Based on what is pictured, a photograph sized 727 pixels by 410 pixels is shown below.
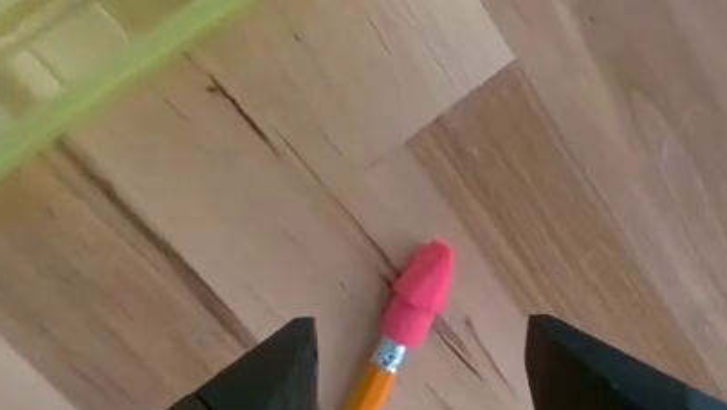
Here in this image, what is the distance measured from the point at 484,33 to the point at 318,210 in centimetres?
5.5

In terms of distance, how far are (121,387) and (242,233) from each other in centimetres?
4.8

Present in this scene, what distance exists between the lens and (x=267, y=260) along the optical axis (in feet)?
0.452

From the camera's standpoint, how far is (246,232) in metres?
0.136

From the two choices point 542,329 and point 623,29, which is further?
point 623,29

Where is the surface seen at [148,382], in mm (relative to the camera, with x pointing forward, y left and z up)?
(140, 52, -43)

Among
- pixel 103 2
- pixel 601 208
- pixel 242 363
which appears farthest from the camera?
pixel 601 208

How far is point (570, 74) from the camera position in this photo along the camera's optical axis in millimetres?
138

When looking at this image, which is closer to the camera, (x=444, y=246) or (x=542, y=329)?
(x=542, y=329)

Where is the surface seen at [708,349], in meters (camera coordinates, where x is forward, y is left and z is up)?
(0.156, -0.095, -0.040)

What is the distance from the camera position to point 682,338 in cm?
15.5

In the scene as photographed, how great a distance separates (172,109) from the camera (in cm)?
12.9

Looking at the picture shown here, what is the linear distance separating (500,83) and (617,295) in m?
0.063

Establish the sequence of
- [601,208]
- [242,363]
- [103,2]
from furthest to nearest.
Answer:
[601,208], [103,2], [242,363]

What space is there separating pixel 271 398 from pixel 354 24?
3.42 inches

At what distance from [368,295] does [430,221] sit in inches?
0.92

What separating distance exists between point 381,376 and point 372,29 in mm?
83

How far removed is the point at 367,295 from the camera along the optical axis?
0.466ft

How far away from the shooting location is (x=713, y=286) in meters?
0.153

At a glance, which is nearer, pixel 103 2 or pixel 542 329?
pixel 542 329

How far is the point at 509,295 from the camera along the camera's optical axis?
0.146 m

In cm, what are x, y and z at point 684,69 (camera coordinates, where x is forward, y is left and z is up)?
(14.1, -7.8, 3.3)

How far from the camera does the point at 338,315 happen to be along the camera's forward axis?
0.142 metres
